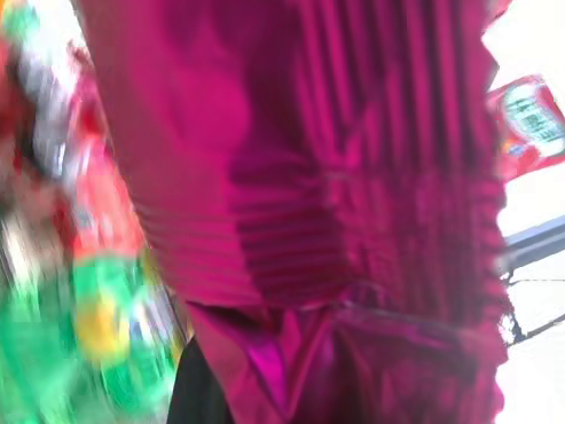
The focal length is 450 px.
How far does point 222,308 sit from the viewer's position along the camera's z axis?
6.3cm

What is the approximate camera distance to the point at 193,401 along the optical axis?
62mm

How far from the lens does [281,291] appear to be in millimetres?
62

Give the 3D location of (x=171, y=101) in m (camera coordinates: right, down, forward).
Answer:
(-0.014, -0.014, 0.058)

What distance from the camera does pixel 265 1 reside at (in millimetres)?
56

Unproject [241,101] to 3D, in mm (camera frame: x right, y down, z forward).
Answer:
(-5, -14, 56)

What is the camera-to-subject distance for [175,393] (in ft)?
0.215

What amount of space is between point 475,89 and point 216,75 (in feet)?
0.103

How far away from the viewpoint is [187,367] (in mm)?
67

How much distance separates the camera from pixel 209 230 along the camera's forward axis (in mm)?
61

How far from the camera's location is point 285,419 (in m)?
0.061

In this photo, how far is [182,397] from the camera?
6.4 cm

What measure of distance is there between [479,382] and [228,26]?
5.6 cm

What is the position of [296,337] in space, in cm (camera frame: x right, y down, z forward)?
(0.2, 1.7, 6.2)
